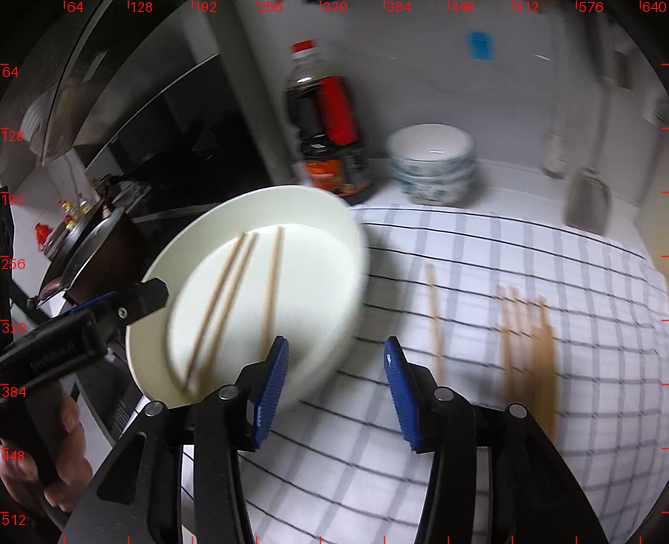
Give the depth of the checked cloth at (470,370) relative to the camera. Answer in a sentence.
The distance between the lens and the checked cloth at (470,370) is 20.5 centimeters.
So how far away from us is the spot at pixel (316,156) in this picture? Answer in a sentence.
From where the picture was taken, the spot at pixel (316,156) is about 32.5 centimeters away.
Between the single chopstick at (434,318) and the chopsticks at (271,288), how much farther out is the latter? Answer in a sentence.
The extra depth of the chopsticks at (271,288) over the single chopstick at (434,318) is 4.4 centimeters.
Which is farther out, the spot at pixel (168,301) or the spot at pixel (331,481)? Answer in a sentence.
Checking the spot at pixel (168,301) against the spot at pixel (331,481), the farther from the camera turns out to be the spot at pixel (168,301).
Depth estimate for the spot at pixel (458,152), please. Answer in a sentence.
The camera's distance to the spot at pixel (458,152) comes out to 25.7 centimeters.
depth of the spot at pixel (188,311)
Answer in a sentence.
The distance between the lens and the spot at pixel (188,311) is 29.9 centimeters.
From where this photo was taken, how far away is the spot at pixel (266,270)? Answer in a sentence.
The depth of the spot at pixel (266,270) is 30.9 centimeters.
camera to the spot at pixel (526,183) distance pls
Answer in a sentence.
The spot at pixel (526,183) is at a depth of 31.9 centimeters.
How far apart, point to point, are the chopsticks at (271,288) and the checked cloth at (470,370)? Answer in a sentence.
A straight line from the chopsticks at (271,288) to the checked cloth at (470,370) would be 22.6 centimeters long.
